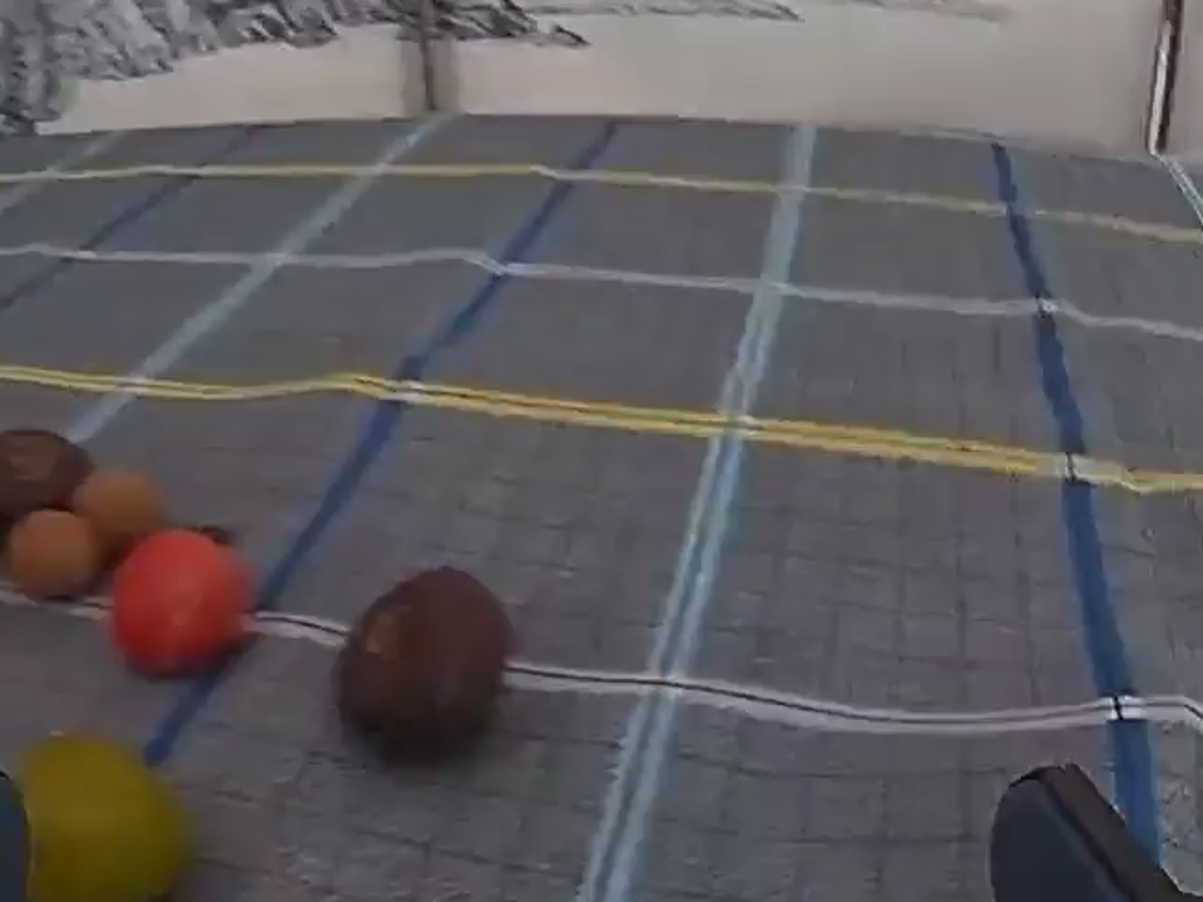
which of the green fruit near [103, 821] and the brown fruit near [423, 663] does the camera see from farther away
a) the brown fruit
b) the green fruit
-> a
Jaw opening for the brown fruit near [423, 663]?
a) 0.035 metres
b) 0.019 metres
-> a
